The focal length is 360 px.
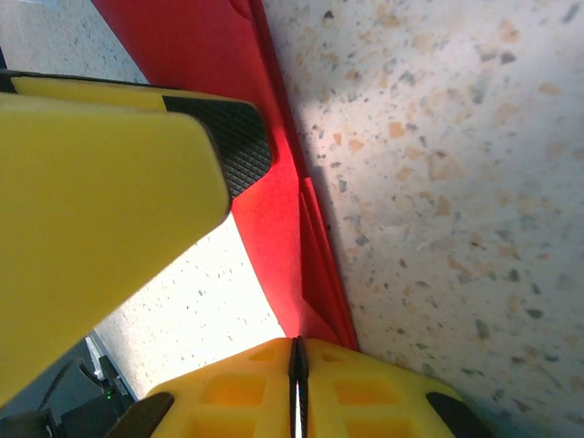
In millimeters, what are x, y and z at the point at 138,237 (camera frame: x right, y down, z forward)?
(-19, 2, 43)

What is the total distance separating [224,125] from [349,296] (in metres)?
0.046

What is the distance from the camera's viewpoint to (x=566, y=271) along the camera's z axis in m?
0.046

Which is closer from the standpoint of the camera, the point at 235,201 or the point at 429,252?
the point at 429,252

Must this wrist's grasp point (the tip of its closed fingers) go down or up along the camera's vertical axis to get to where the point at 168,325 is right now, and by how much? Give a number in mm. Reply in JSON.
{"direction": "down", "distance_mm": 24}

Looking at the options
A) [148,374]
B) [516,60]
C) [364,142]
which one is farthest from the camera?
[148,374]

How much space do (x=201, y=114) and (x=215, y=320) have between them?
0.314ft

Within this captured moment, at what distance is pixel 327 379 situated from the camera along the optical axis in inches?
2.66

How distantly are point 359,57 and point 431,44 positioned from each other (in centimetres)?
1.3

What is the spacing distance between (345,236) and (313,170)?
0.016 meters

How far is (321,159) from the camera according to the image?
0.075 m

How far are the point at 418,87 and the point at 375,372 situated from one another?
0.053 m

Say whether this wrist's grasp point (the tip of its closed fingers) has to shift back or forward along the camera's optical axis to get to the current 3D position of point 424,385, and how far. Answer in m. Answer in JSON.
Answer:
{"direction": "back", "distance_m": 0.029}

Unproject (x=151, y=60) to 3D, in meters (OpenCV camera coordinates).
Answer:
(-0.049, -0.056, 0.123)

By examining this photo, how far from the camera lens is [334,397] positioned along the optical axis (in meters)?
0.062

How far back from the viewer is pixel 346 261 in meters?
0.078

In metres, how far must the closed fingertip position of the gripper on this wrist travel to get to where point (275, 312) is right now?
0.015

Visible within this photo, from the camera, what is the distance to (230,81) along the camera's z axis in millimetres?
88

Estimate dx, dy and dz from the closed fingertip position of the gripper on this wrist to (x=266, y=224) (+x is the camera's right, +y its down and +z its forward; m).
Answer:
(-0.008, -0.034, 0.001)

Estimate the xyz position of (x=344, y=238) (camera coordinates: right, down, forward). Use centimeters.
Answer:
(1.1, 0.3, 7.6)

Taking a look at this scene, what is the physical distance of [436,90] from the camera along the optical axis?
0.053 m

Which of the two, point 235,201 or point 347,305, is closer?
point 347,305

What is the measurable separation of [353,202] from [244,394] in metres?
0.044

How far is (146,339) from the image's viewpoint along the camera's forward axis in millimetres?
262

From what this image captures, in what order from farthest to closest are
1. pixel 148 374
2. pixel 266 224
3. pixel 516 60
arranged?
pixel 148 374
pixel 266 224
pixel 516 60

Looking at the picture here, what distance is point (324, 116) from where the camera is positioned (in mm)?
71

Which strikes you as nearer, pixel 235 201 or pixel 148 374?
pixel 235 201
